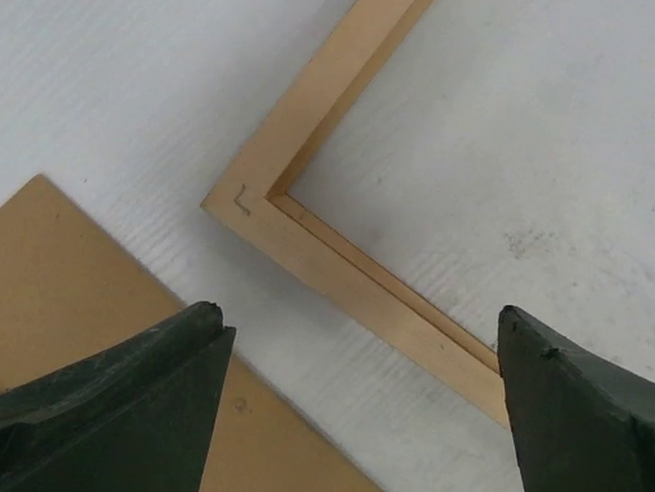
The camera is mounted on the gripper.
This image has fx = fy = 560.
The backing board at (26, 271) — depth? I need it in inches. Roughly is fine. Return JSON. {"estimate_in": 8}
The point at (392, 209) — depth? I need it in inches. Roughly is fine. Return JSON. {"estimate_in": 8}
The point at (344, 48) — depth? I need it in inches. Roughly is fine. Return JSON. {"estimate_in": 7}
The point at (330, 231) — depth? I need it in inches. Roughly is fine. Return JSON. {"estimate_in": 8}
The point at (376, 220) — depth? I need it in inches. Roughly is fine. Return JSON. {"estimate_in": 8}
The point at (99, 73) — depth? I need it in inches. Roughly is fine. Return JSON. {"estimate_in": 8}
